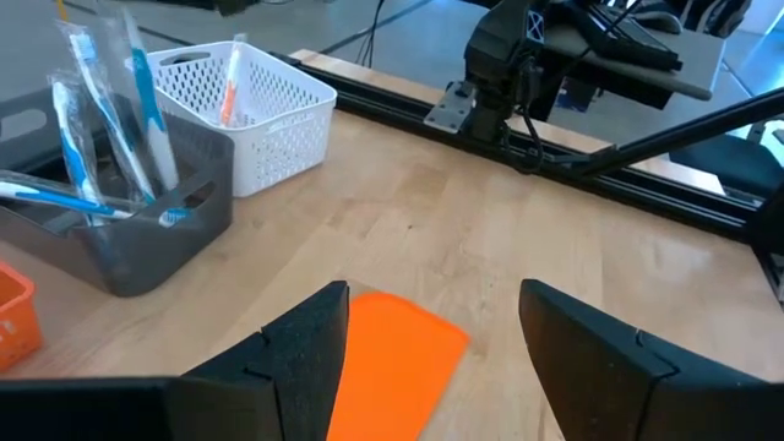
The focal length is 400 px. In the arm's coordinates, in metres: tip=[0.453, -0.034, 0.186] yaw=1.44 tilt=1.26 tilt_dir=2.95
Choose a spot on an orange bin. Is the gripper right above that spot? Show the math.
Orange bin: pixel (20, 331)
Where the gripper would land: below the image
Gap right in the image ≈ -0.215 m
Gap up in the image ≈ 0.076 m
Image right, in the arm's axes = (cos(yaw), sin(yaw)) = (cos(1.44), sin(1.44)) = (0.130, 0.991)
Image up, in the arm's axes = (-sin(yaw), cos(yaw)) = (-0.991, 0.130)
Move = gap right × image right + gap up × image up = -0.215 × (0.130, 0.991) + 0.076 × (-0.991, 0.130) = (-0.103, -0.203) m
Goal = tip + move = (0.453, -0.034) + (-0.103, -0.203) = (0.350, -0.237) m
Distance to move = √((-0.103)² + (-0.203)²) = 0.228 m
Lined up (within 0.02 m)? 0.228 ≥ 0.02, so no
